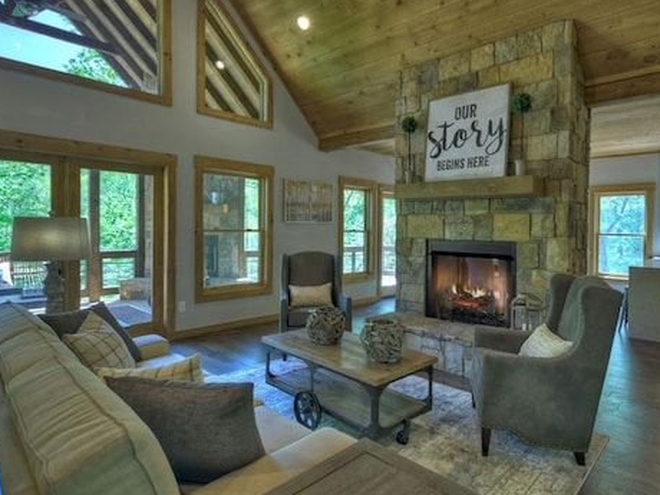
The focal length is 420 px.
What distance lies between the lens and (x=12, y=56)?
13.0ft

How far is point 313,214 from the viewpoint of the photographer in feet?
20.9

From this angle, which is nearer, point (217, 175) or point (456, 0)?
point (456, 0)

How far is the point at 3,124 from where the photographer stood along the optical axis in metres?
3.93

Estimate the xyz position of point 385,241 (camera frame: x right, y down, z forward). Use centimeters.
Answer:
(107, -12, 777)

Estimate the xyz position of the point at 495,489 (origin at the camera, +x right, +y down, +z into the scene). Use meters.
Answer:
(0.86, 1.24, 2.12)

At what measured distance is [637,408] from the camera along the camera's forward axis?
2.99 meters

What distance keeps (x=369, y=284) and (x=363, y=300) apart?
0.33 metres

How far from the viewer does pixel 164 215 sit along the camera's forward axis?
4.99m

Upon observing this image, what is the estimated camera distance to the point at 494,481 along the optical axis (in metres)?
2.19

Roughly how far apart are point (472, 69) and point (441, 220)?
1.55 metres

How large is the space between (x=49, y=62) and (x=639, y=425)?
19.1 ft

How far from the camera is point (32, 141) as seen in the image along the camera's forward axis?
405cm

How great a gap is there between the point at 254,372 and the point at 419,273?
198cm

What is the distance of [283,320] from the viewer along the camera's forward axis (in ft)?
14.6

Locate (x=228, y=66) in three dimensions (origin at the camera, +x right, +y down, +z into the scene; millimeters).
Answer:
(-1302, -2378, 5493)

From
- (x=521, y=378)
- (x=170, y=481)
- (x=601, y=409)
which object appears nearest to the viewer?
(x=170, y=481)

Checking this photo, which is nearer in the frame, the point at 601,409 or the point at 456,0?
the point at 601,409

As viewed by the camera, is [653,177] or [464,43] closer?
[464,43]

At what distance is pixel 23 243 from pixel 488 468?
3.17 metres

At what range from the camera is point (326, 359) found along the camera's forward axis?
9.12 feet

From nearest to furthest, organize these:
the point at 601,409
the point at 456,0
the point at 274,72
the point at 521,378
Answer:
the point at 521,378 < the point at 601,409 < the point at 456,0 < the point at 274,72

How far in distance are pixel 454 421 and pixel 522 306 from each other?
4.11ft
